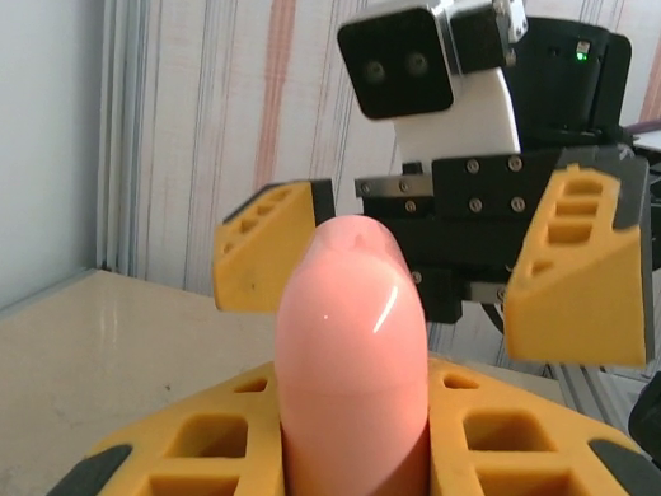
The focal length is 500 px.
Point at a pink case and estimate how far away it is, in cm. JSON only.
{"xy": [351, 327], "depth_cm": 6.0}
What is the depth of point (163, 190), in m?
0.812
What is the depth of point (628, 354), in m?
0.113
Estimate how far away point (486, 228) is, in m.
0.189
